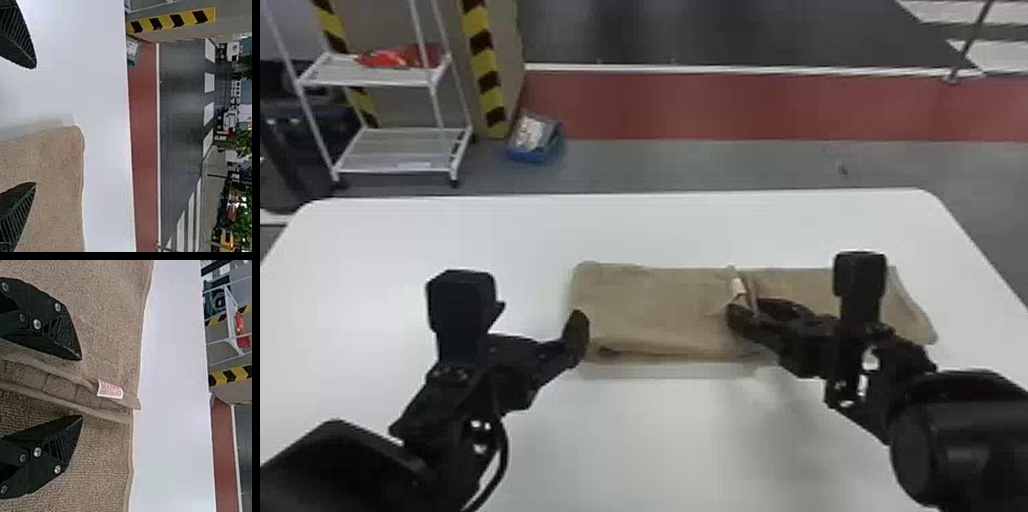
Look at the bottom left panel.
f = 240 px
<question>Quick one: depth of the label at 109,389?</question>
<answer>22.2 cm.</answer>
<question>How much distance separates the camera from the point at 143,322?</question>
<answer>32.7 cm.</answer>
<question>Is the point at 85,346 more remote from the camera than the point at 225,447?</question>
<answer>No.</answer>
